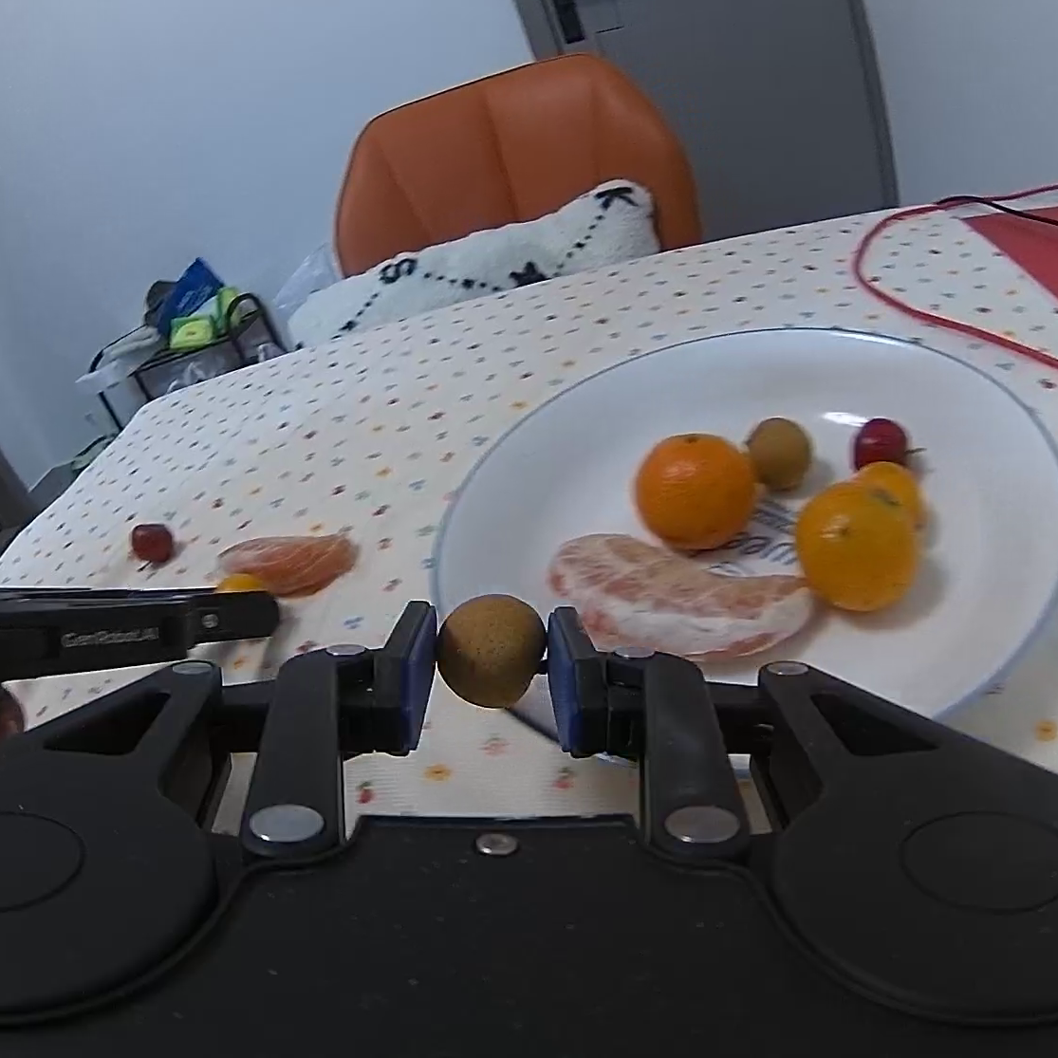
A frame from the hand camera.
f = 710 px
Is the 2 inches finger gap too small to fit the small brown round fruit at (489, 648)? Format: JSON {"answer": false}
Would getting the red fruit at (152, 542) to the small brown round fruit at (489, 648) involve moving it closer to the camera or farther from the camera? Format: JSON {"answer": "closer"}
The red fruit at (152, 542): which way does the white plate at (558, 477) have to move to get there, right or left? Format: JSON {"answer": "left"}
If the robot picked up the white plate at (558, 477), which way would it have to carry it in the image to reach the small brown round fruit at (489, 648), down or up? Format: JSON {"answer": "down"}
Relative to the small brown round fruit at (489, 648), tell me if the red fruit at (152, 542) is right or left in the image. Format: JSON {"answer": "left"}
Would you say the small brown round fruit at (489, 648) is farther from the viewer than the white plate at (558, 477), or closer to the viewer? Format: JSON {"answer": "closer"}
